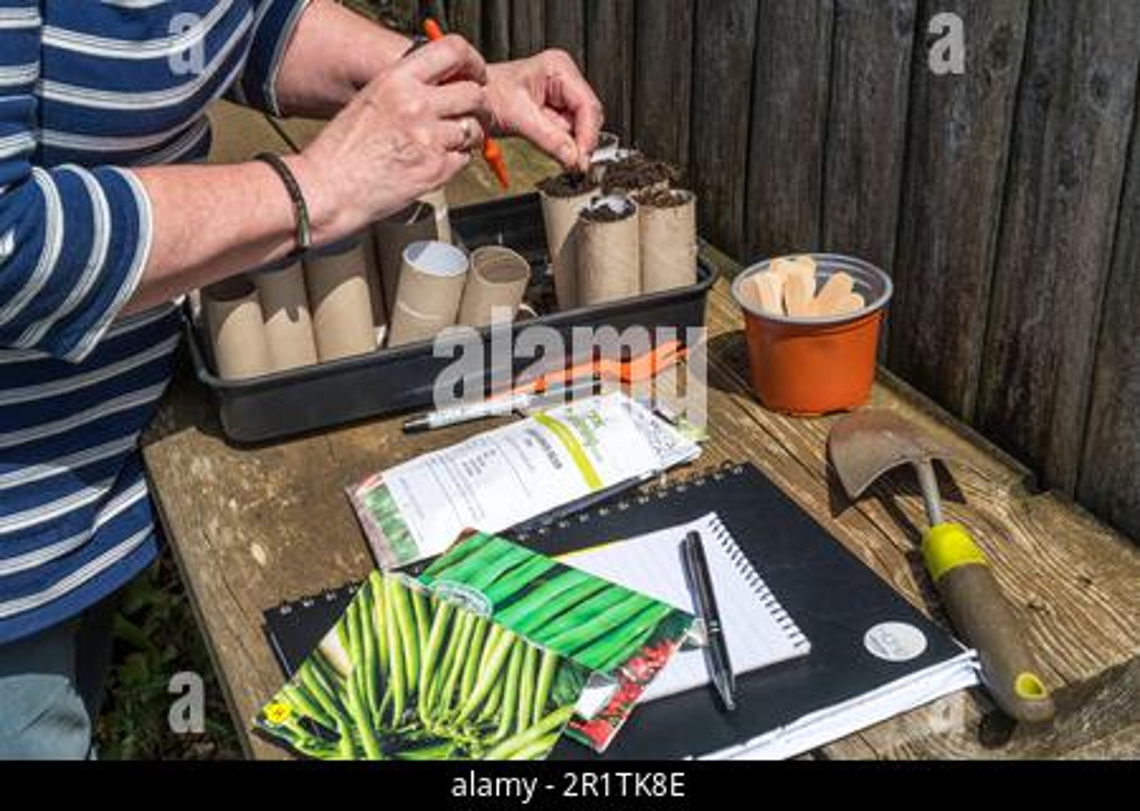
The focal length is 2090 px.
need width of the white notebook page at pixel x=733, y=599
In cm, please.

10.3

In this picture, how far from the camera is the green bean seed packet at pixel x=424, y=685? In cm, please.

92.7

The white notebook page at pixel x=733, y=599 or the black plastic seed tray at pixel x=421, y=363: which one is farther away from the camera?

black plastic seed tray

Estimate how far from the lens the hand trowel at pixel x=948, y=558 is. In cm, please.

97.4

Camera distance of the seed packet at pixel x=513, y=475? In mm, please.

1062

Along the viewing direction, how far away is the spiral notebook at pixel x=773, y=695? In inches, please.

36.1

